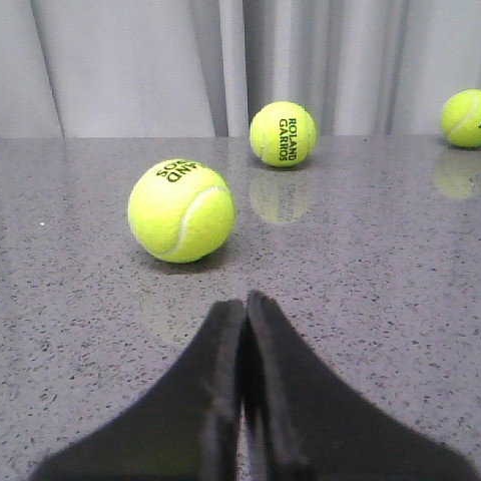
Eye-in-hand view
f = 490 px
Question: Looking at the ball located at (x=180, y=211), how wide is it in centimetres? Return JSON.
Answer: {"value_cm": 6.7}

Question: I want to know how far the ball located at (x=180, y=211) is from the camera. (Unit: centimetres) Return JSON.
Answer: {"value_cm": 29.6}

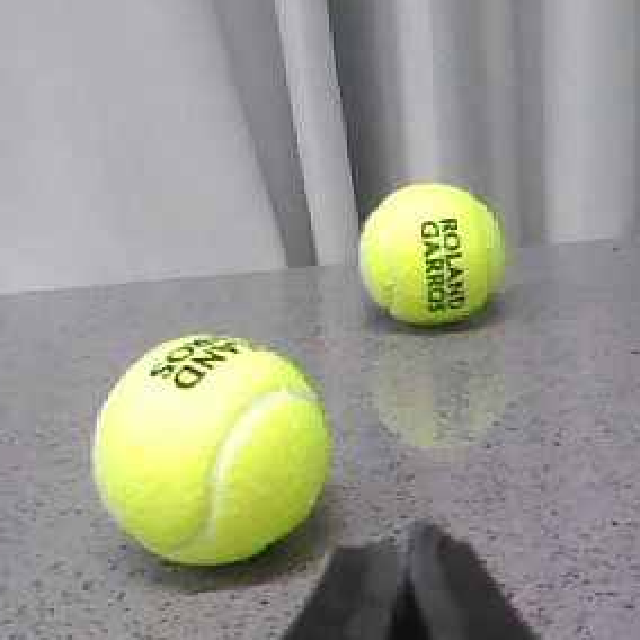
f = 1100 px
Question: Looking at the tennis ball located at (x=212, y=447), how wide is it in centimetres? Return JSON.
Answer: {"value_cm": 6.8}

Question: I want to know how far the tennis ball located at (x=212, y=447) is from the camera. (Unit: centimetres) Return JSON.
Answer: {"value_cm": 30.3}

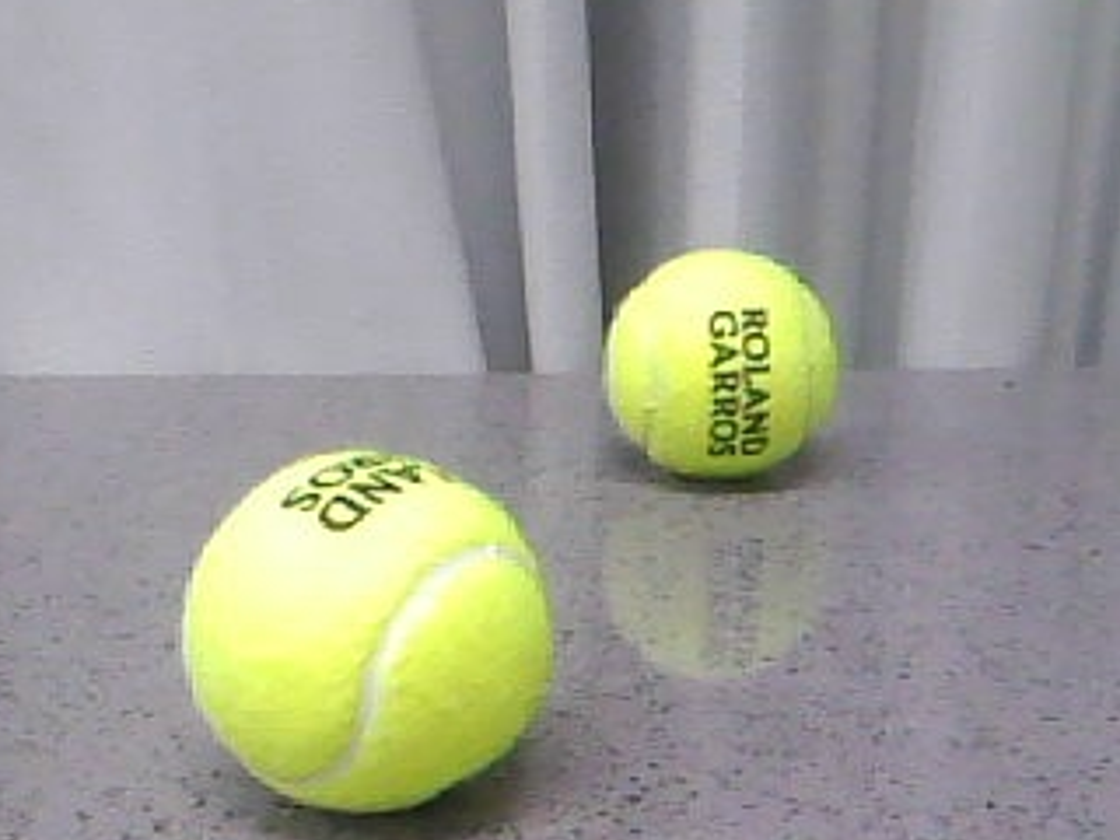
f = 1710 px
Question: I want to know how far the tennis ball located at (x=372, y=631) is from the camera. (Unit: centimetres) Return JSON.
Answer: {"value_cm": 29.8}

